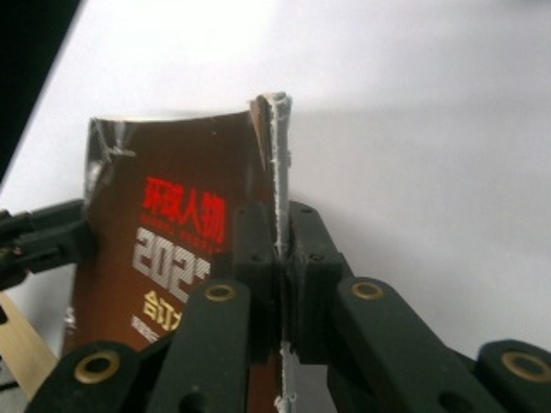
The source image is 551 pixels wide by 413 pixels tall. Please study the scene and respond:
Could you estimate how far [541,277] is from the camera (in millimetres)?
133

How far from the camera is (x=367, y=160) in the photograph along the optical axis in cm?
17.7

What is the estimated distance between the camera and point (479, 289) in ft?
0.46

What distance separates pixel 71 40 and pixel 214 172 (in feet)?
1.21

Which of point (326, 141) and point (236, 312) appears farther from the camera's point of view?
point (326, 141)

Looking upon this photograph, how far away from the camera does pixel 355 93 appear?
191 millimetres

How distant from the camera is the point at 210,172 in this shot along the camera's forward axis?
0.554 ft

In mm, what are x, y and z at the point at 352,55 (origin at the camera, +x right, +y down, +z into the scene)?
(39, -79, 199)

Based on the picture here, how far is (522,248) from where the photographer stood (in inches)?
5.41

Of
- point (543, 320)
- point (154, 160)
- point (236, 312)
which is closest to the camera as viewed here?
point (236, 312)

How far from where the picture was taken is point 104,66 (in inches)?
13.77

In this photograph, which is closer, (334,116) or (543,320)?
(543,320)

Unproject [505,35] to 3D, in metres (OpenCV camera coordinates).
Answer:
(0.094, -0.070, 0.162)

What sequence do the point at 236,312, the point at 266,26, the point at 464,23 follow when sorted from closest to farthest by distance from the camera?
1. the point at 236,312
2. the point at 464,23
3. the point at 266,26

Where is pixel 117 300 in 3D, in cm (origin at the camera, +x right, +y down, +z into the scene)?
(-9.0, 5.3, 20.5)

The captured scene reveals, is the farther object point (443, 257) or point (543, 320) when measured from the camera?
point (443, 257)

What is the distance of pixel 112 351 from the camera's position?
5.5cm

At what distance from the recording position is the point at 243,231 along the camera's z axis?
9.2cm

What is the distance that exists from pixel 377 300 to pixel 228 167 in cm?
10.6

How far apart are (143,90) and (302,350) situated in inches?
10.83

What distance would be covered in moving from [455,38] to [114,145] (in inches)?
7.39

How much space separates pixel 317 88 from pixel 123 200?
4.99 inches

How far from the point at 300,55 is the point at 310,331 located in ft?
0.59
